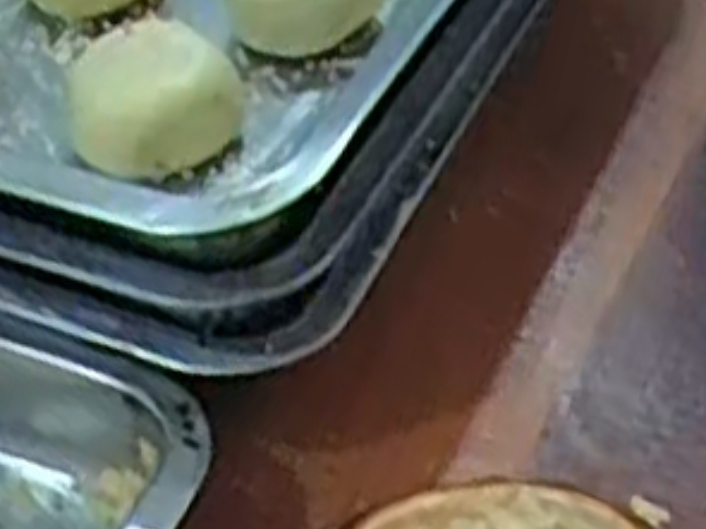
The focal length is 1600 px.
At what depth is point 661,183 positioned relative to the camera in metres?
0.575

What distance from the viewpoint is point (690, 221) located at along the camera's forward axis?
1.870 feet

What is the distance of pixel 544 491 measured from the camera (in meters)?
0.465

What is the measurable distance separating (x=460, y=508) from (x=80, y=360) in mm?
118

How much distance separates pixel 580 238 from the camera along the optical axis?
55.9cm

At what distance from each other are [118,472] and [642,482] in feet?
0.522

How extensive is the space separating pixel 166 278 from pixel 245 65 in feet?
0.377

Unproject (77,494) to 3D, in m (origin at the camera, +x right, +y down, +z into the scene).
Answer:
(-0.080, 0.067, 0.467)

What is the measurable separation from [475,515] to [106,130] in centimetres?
15.6

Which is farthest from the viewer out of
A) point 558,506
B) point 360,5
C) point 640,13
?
point 640,13

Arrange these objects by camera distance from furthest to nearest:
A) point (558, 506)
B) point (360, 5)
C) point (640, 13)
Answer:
point (640, 13) → point (360, 5) → point (558, 506)

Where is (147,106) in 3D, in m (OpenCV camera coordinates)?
(-0.060, -0.046, 0.470)

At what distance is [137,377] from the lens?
0.456 metres

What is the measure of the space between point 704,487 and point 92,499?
18.5 centimetres

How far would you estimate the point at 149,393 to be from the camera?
450 millimetres

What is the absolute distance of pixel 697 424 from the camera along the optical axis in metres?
0.506

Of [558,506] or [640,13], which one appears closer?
[558,506]

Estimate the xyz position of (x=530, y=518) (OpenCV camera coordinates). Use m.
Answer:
(0.051, 0.074, 0.462)

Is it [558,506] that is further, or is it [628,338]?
[628,338]

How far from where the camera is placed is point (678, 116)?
602 mm

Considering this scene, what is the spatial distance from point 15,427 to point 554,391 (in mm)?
170

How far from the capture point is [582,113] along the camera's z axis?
60.9 cm

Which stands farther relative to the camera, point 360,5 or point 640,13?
point 640,13
